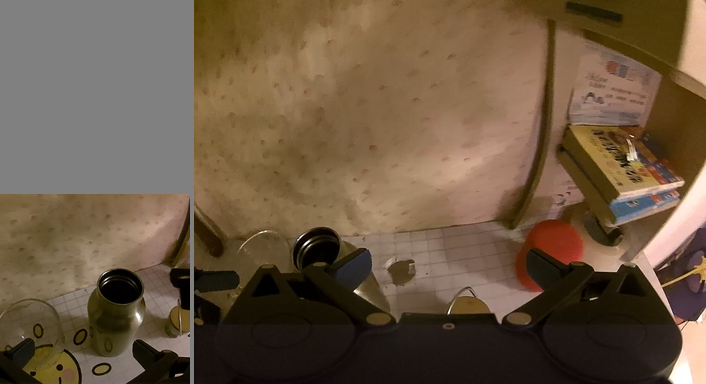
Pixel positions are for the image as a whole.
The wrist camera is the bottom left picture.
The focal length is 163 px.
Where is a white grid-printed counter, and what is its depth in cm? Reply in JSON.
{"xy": [153, 282], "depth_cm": 35.3}
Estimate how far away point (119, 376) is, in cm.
25.2
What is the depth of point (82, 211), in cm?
20.7
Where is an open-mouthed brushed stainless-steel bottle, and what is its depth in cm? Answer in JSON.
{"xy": [116, 313], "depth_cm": 16.3}
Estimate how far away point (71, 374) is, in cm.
25.9
